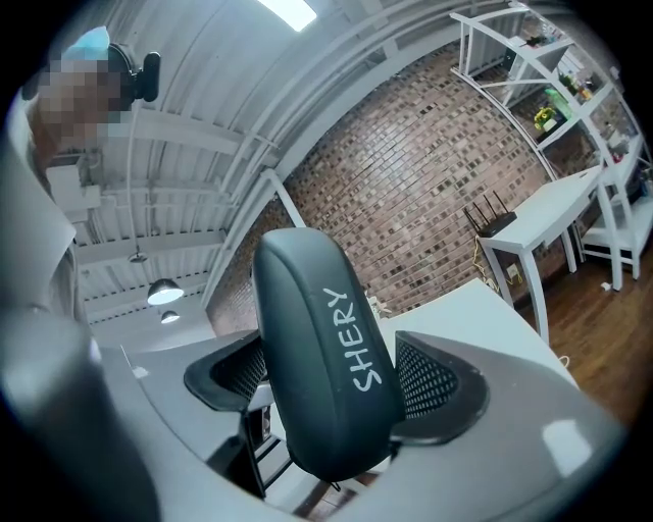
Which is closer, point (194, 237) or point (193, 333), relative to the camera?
point (194, 237)

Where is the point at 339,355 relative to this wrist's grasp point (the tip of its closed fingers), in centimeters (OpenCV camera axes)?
(1.1, -1.4, -5.3)

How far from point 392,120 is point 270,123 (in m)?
1.17

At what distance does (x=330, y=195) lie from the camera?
4.739ft

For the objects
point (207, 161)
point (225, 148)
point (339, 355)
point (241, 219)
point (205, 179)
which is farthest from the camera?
point (241, 219)

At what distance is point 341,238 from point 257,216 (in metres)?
1.37

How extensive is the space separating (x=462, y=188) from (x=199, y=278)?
5.30 metres

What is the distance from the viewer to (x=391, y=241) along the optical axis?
1217 mm

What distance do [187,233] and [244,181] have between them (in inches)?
63.80

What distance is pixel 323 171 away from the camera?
143.8cm

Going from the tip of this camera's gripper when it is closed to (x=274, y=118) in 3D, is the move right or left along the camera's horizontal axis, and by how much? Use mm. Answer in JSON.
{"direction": "left", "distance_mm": 529}

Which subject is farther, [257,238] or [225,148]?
[257,238]

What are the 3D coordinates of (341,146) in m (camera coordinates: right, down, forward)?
(0.126, -1.081, 1.299)

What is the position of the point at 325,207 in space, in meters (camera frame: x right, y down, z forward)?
(-0.024, -0.495, 1.487)

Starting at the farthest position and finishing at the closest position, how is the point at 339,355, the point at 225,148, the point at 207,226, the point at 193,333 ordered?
1. the point at 193,333
2. the point at 207,226
3. the point at 225,148
4. the point at 339,355

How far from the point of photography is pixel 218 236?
2583 mm

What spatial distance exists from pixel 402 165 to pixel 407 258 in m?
0.77

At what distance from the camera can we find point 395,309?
4.180ft

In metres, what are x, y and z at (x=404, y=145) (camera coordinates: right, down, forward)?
(0.630, -0.924, 1.020)

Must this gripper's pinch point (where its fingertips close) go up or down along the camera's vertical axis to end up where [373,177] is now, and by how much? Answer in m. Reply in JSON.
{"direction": "up", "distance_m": 0.736}

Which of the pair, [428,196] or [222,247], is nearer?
[428,196]

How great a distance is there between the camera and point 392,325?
60.5cm

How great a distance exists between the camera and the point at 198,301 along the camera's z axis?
159.35 inches

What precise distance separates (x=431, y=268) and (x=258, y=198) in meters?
2.20

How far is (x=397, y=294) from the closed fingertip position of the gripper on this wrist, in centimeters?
132.5

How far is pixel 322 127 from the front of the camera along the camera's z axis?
1.35 meters

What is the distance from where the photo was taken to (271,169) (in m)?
1.61
